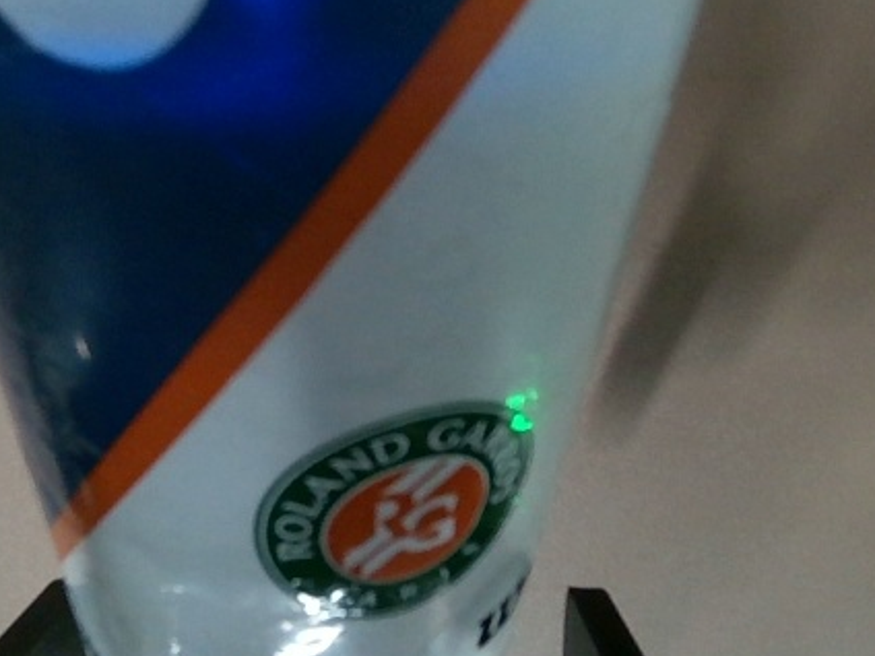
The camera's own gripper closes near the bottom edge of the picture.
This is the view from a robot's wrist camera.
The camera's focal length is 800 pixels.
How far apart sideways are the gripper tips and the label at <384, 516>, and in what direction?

1 centimetre right

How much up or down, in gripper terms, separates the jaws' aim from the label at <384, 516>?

5 centimetres up

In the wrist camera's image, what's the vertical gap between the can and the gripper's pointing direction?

9 centimetres up

